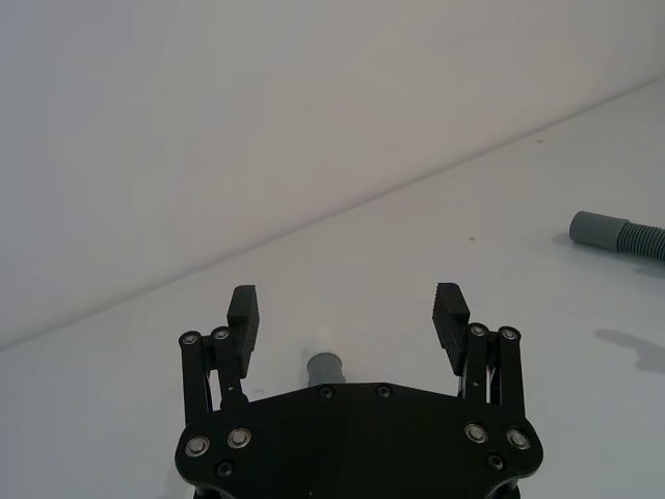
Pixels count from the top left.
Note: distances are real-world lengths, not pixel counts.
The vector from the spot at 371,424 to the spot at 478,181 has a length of 0.468 m.
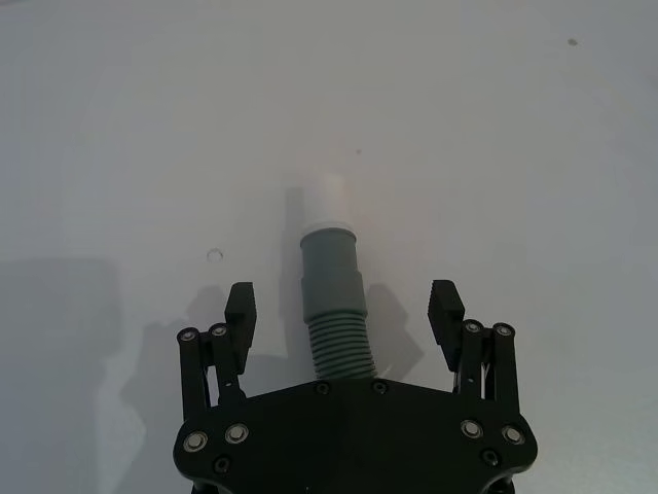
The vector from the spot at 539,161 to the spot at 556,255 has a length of 0.054 m.
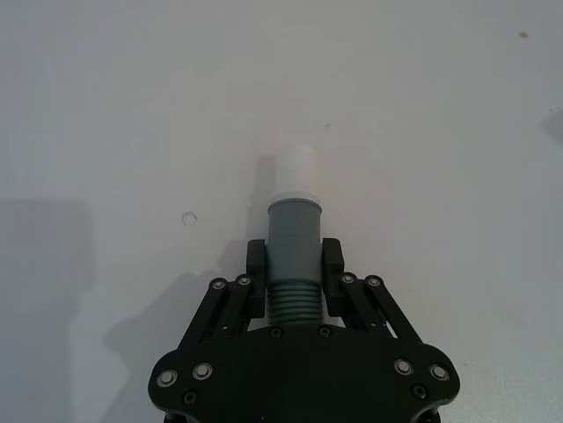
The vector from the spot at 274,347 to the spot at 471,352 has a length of 0.106 m.
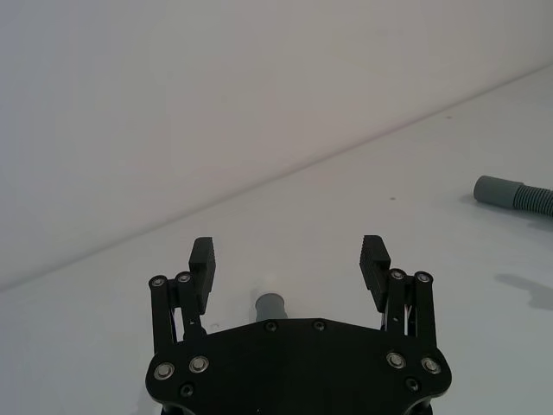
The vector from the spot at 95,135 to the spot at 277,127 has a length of 0.243 m.
